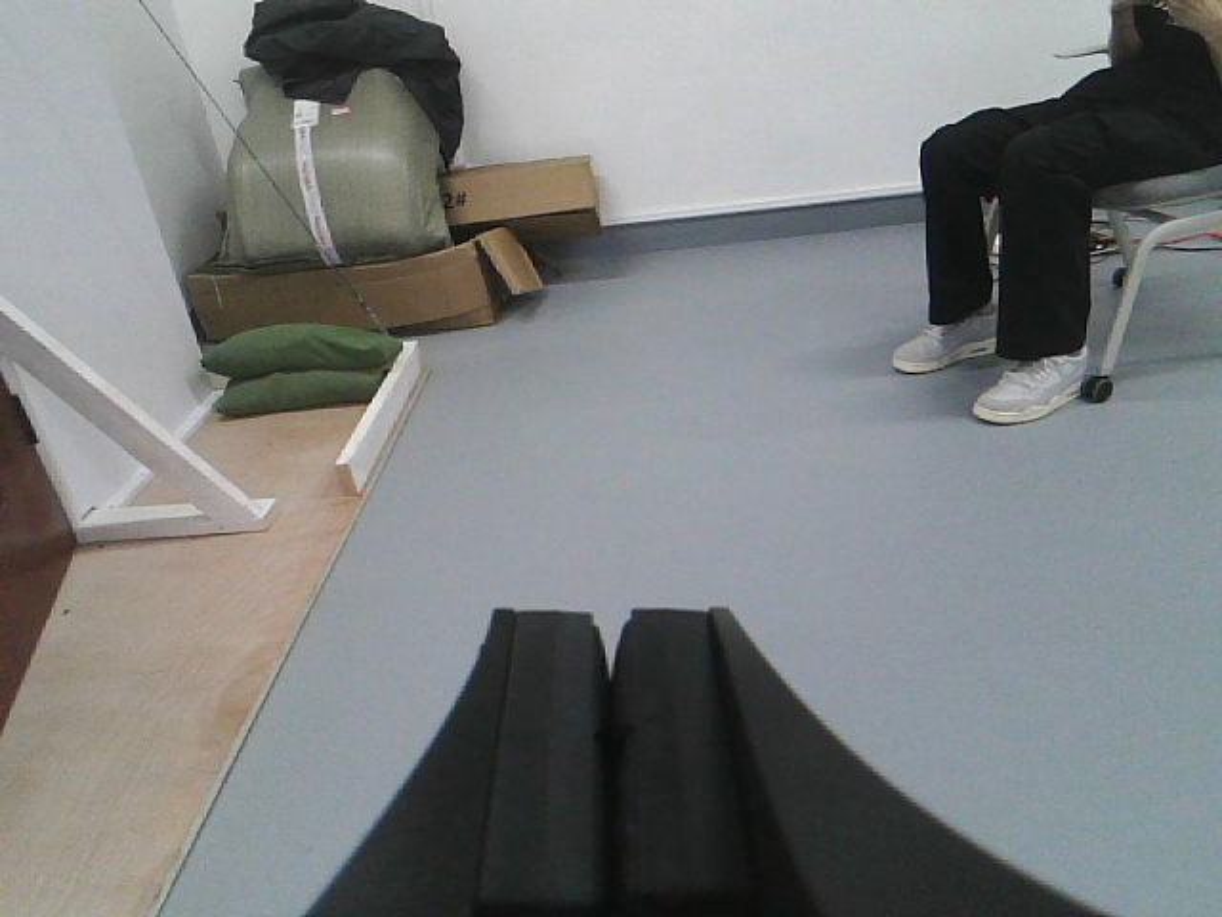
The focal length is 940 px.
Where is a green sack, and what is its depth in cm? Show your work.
Pixel: (277, 348)
Opposite edges: (204, 356), (400, 340)
Size in pixels = √((400 - 204)² + (356 - 340)²) = 197 px
Actual size ≈ 48.0 cm
Depth = focal length · actual size / size in pixels = 940 · 48.0 / 197 = 229.0 cm
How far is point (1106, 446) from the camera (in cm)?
182.9
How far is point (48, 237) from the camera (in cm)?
191.2
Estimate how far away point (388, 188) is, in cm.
264.1
